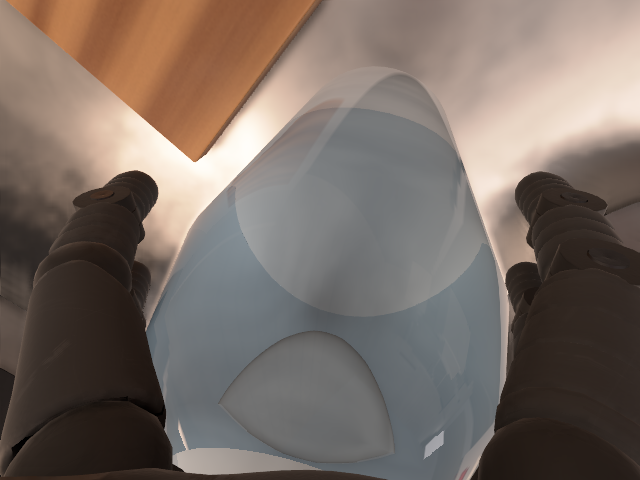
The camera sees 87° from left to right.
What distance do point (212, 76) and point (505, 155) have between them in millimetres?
221

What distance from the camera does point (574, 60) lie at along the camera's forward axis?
21.2cm

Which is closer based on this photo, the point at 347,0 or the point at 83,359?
the point at 83,359

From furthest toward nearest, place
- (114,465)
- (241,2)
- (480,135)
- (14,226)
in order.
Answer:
(14,226) → (480,135) → (241,2) → (114,465)

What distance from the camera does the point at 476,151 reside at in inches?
10.05

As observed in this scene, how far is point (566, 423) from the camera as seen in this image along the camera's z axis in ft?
0.140

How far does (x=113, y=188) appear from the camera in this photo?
0.359ft

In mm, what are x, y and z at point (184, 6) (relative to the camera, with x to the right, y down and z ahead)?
(-88, -151, 220)

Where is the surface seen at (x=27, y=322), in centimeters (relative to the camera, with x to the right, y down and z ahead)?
(-5.2, 1.5, 6.1)

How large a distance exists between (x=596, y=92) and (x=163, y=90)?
299mm

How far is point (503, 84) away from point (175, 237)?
0.331 metres

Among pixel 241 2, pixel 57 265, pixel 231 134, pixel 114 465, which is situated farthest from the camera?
pixel 231 134

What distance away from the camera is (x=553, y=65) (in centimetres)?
21.6

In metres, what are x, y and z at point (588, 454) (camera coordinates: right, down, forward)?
(0.030, 0.024, 0.038)

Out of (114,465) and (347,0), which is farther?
(347,0)

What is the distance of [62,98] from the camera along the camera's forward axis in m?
0.301

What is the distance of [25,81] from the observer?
29.9cm

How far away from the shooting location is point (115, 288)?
6.8 cm

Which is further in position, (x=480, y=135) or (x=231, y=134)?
(x=231, y=134)

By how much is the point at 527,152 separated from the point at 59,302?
0.929 ft

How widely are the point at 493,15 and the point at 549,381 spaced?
23.7 cm

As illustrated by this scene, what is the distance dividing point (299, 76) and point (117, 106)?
16.7 centimetres

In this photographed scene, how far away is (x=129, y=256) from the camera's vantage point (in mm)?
89
